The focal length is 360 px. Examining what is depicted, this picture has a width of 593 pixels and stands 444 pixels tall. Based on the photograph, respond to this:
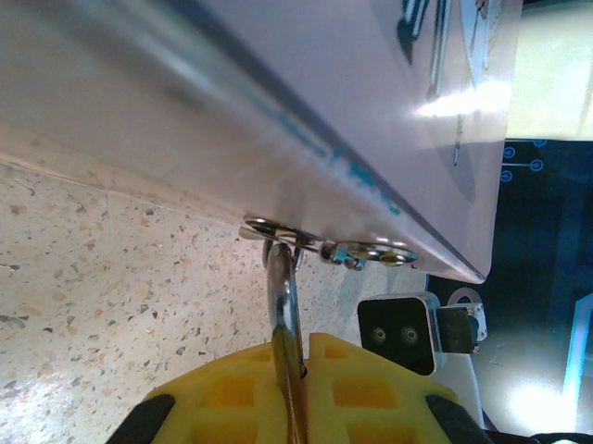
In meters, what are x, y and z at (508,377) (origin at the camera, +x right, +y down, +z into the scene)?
(0.335, 0.248, 0.565)

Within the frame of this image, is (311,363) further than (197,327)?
No

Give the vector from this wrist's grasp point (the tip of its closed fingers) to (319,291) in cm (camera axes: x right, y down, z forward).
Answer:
(1.3, 1.1, 13.9)

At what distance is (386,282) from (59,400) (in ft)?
1.021

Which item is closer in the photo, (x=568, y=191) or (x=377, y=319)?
(x=377, y=319)

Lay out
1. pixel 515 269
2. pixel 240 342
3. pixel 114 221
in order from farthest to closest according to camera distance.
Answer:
pixel 515 269 > pixel 240 342 > pixel 114 221

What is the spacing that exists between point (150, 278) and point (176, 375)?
0.041m

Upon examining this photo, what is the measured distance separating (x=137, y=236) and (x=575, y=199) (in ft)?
2.007

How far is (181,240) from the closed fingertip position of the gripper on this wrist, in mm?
62

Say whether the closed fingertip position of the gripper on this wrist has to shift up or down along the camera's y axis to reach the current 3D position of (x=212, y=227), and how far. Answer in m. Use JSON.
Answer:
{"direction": "up", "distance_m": 0.032}

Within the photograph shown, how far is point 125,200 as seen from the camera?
0.108 meters

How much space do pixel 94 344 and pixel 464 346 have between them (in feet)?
0.560

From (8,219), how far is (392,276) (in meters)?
0.348

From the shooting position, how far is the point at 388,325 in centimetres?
19.7

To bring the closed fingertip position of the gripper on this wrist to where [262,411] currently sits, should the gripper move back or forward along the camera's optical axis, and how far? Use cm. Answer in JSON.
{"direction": "back", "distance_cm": 3.5}

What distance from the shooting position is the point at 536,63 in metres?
0.338

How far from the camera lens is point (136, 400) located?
0.120 m

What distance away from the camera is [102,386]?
0.355 ft

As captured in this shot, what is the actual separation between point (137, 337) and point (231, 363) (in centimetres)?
5.9

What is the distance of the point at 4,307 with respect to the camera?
84mm

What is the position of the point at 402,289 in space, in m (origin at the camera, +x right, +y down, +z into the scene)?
(0.127, 0.082, 0.431)

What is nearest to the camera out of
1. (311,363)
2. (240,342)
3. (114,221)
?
(311,363)

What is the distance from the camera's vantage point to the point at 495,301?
0.574 meters

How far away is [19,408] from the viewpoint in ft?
0.294

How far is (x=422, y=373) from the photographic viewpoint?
7.34 inches

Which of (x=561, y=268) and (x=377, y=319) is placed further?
(x=561, y=268)

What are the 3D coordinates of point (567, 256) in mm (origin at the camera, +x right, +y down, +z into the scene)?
(399, 52, 525)
